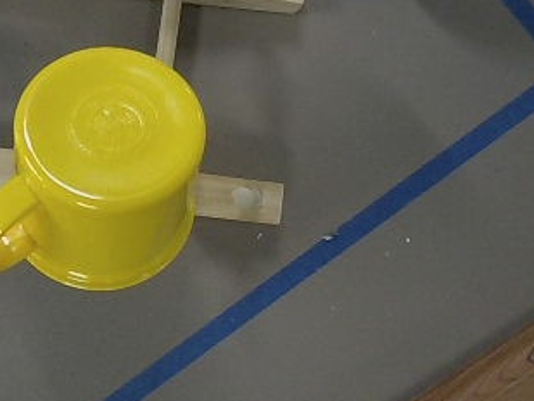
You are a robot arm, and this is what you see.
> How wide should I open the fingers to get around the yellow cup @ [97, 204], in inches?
approx. 2.3 inches
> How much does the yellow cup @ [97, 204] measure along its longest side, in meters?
approx. 0.093 meters
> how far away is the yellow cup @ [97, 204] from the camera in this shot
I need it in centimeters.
approx. 26.3 centimeters
